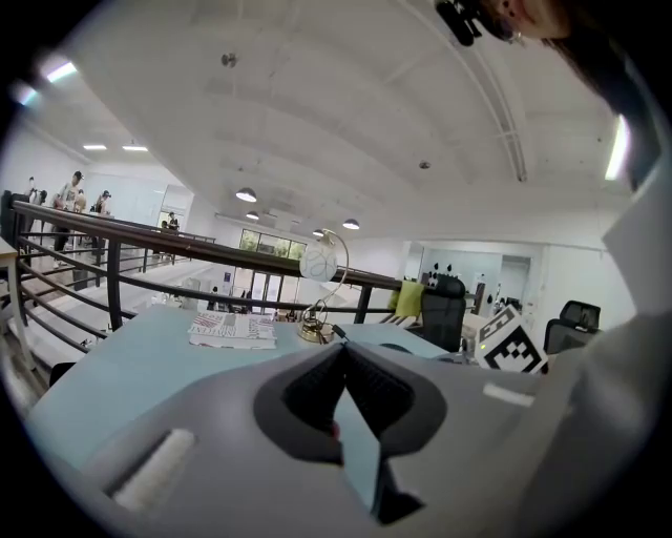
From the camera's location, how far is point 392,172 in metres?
3.218

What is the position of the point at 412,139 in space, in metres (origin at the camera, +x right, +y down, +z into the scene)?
(1.328, -2.295, 2.221)

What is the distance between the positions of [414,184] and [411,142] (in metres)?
1.200

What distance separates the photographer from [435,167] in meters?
2.655

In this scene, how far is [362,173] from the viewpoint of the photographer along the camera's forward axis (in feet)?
11.367

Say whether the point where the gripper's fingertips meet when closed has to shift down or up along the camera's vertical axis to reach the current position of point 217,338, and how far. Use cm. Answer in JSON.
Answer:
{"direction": "down", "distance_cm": 14.1}

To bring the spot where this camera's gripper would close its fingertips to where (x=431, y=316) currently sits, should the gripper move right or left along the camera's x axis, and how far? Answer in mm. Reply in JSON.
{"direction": "right", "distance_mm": 688}

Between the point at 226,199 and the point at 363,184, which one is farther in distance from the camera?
the point at 226,199

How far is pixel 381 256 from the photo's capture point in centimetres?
469.5

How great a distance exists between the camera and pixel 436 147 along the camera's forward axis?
2.191 metres

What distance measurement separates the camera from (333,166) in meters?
3.385

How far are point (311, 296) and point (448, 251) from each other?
17.665 feet

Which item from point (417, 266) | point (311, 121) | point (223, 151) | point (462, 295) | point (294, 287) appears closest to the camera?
point (462, 295)

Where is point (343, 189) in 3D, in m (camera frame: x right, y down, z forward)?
(0.160, -2.164, 4.163)

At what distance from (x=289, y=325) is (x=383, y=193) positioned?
14.210 feet

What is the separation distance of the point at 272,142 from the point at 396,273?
4.478 metres

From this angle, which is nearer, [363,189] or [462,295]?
[462,295]

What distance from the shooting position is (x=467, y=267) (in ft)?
12.126

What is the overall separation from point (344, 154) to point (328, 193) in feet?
5.109

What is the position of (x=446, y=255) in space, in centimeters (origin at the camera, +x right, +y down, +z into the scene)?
(327.7, -32.6, 421.0)

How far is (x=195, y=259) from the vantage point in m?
0.522

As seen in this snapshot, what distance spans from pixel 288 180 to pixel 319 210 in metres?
1.669

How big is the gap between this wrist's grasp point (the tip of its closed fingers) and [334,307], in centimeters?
79.0

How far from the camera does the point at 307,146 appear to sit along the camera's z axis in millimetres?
2863

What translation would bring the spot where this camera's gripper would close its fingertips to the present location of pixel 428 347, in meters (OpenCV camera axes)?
(0.417, 0.325, 0.522)

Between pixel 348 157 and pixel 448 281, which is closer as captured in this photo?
pixel 448 281

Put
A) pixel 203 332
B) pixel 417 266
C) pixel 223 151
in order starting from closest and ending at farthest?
pixel 203 332
pixel 223 151
pixel 417 266
